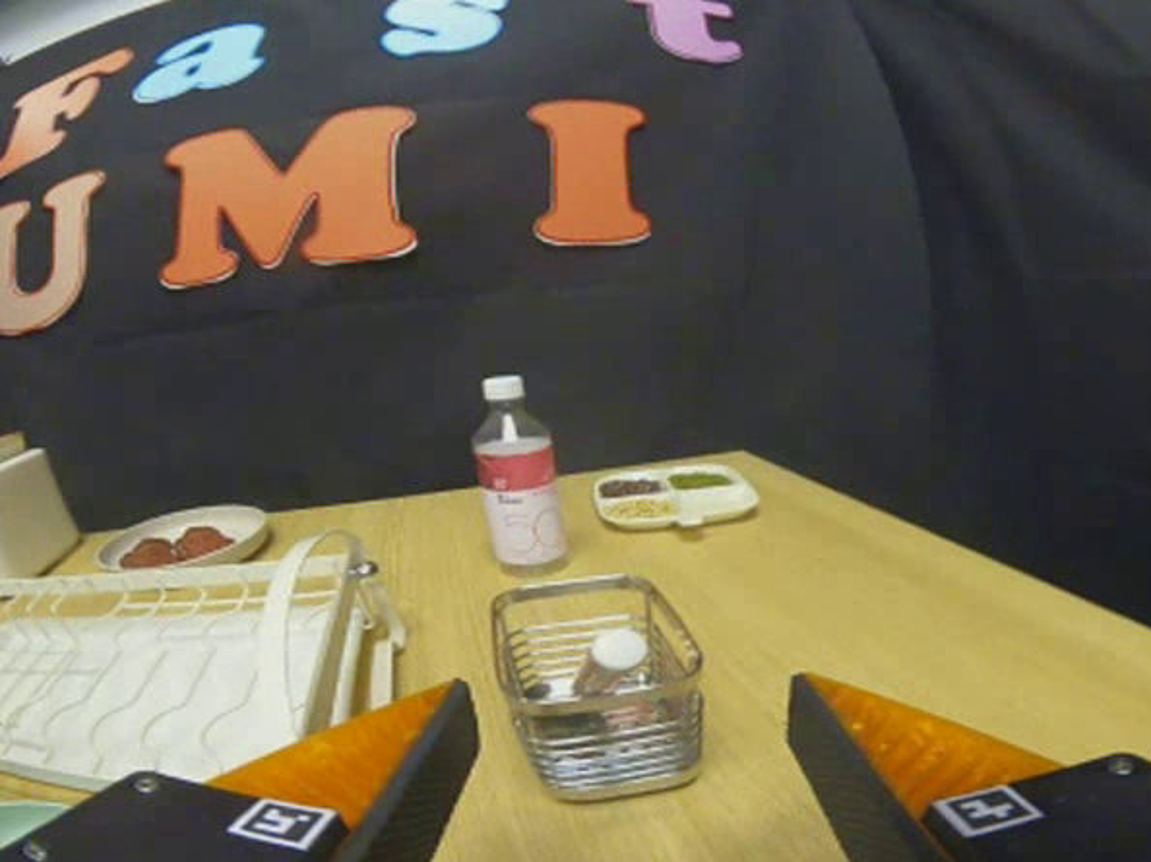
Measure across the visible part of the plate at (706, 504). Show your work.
Real size ~ 16.5 cm
Opposite edges: (594, 500), (756, 492)
Apparent size = sqrt((756 - 594)**2 + (500 - 492)**2) = 162 px
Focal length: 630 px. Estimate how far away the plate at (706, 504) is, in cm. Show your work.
Depth = focal length * real size / apparent size = 630 * 16.5 / 162 = 64.2 cm
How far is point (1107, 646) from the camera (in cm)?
28.4
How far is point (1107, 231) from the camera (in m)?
0.56
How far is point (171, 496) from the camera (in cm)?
71.1
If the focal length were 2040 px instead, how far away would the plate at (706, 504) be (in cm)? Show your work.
Depth = focal length * real size / apparent size = 2040 * 16.5 / 162 = 207.8 cm
